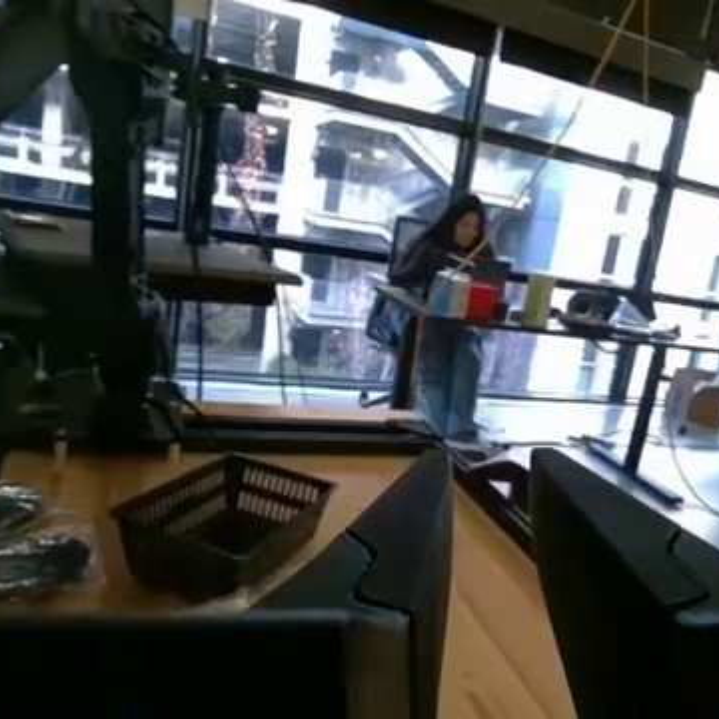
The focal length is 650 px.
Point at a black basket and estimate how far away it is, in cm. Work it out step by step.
Location: (218, 526)
Opposite edges: (128, 566), (327, 483)
Size in pixels = √((327 - 128)² + (566 - 483)²) = 216 px
Physical size ≈ 17.0 cm
Depth = focal length · physical size / size in pixels = 650 · 17.0 / 216 = 51.2 cm
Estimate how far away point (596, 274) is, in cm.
413.9
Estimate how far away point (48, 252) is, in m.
0.966
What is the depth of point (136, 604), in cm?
44.4
